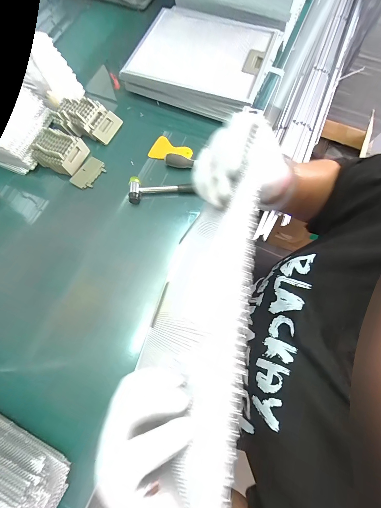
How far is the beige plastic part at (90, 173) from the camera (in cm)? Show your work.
Endpoints: (100, 161), (77, 187)
Actual span: about 8.7 cm
Span in the image = sqrt((100 - 77)^2 + (187 - 161)^2) = 35 px
Focal length: about 240 px
Distance from the camera = focal length * actual span / span in the image = 240 * 8.7 / 35 = 59.7 cm
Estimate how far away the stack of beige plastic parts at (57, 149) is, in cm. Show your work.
Endpoints: (34, 140), (84, 162)
Actual span: about 13.1 cm
Span in the image = sqrt((84 - 34)^2 + (162 - 140)^2) = 55 px
Distance from the camera = focal length * actual span / span in the image = 240 * 13.1 / 55 = 57.2 cm
